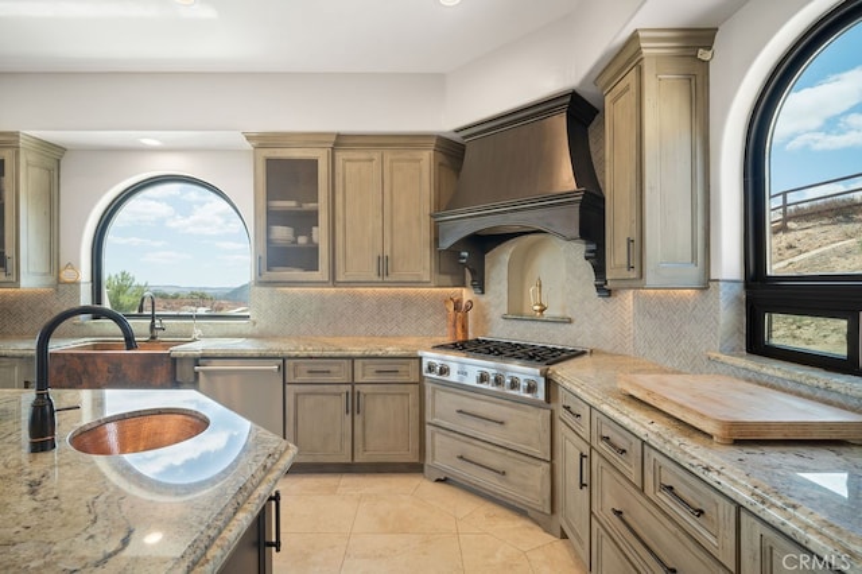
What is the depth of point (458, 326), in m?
3.260
